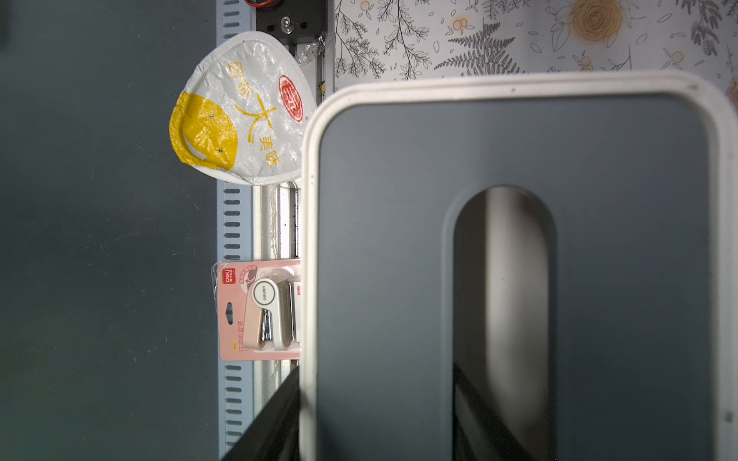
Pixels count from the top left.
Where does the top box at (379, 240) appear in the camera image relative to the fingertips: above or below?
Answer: Above.
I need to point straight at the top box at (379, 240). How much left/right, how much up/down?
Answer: Right 0.1 centimeters, up 5.0 centimeters.
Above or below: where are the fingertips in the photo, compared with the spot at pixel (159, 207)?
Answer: Below.
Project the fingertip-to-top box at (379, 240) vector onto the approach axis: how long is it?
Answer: Around 0.9 centimeters.
